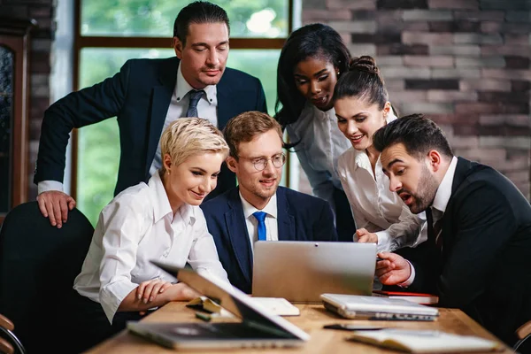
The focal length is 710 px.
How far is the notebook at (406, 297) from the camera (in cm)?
204.1
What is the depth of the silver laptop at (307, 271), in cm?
193.5
